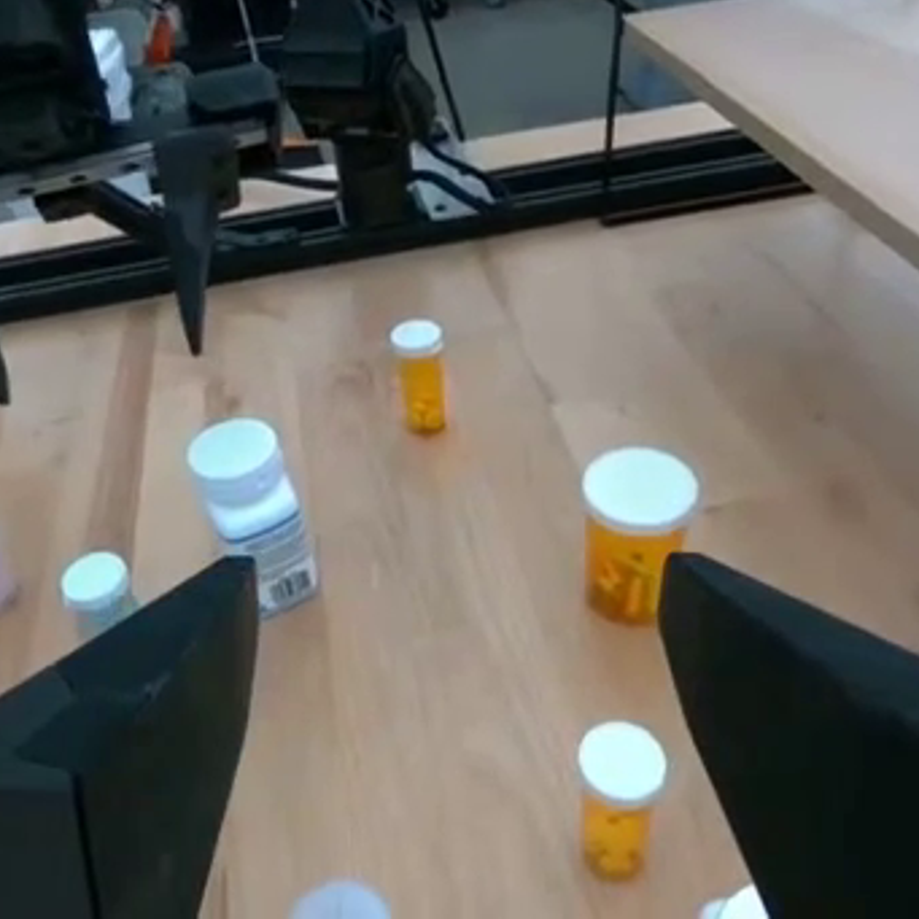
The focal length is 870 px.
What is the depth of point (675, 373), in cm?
50.2
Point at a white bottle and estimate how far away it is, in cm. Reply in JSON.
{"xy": [246, 489], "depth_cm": 36.1}
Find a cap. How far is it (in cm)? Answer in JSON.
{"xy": [642, 483], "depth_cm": 34.7}
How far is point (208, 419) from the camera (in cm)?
52.5
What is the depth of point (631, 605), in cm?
36.8
